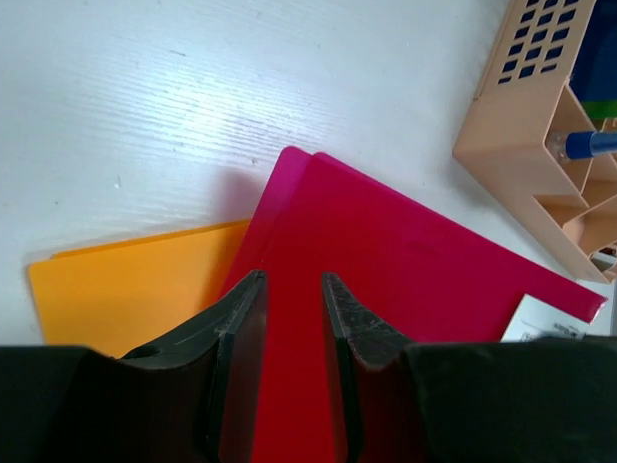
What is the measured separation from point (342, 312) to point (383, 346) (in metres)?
0.024

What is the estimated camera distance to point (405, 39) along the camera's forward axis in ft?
1.114

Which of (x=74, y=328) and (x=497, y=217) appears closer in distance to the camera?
(x=74, y=328)

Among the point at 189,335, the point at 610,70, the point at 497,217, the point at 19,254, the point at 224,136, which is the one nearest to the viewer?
the point at 189,335

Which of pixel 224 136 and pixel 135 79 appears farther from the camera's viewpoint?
pixel 224 136

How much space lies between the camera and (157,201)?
9.38 inches

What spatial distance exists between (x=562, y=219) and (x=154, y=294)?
43.1 cm

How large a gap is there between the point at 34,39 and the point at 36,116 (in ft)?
0.128

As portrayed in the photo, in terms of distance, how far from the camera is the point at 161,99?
23.6 cm

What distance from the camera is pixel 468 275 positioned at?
25.6 centimetres

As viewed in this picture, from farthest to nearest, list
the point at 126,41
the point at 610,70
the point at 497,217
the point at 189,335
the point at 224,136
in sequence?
the point at 497,217
the point at 610,70
the point at 224,136
the point at 126,41
the point at 189,335

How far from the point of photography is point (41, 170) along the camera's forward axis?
0.675 ft

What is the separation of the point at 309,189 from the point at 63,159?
0.137 metres

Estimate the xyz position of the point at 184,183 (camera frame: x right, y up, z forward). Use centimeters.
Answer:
(-7.8, 3.0, 24.6)

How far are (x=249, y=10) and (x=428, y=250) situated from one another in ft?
0.651

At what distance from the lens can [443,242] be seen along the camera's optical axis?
0.251 metres

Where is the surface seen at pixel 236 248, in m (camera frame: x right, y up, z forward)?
(-0.048, -0.011, 0.260)

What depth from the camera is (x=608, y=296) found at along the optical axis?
1.997 ft

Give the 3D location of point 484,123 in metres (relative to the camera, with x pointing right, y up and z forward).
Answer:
(0.168, 0.103, 0.372)

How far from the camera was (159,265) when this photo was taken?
23.5 cm

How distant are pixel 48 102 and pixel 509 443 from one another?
9.78 inches

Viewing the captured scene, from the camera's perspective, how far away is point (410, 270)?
250 mm

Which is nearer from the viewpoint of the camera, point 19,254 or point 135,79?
point 19,254
